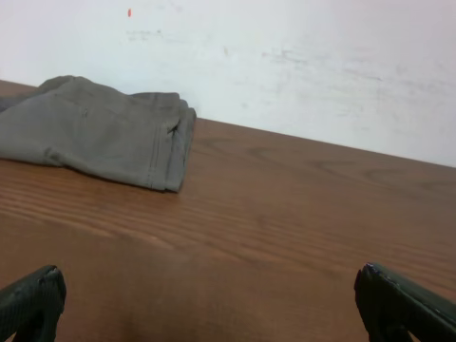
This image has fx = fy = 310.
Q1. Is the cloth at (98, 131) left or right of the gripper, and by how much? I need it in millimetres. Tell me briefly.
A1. Something like 159 millimeters left.

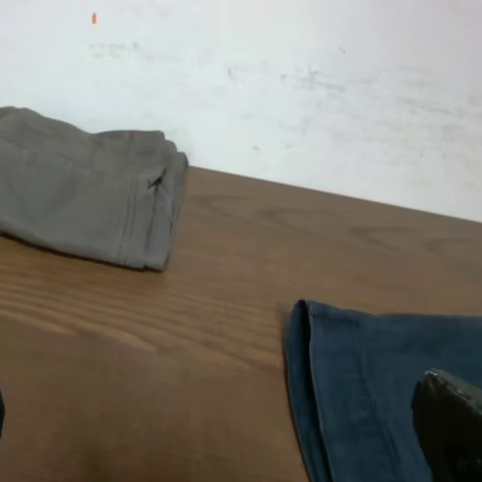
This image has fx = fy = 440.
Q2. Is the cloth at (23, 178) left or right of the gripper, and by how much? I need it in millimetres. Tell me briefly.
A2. Something like 183 millimeters left.

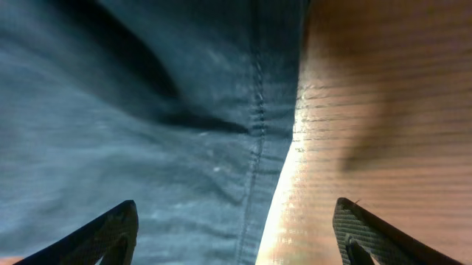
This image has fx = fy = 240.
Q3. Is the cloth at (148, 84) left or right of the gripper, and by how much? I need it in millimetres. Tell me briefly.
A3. Something like 37 millimeters left.

